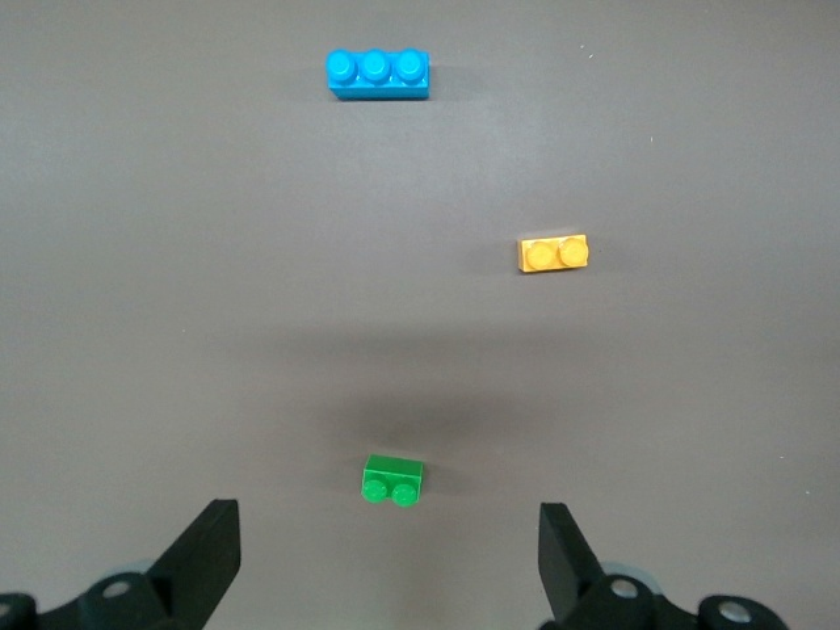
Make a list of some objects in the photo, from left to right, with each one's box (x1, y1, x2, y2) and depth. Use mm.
- blue toy brick: [326, 49, 429, 100]; 457 mm
- green toy brick: [361, 454, 424, 508]; 552 mm
- yellow toy brick: [518, 235, 588, 273]; 486 mm

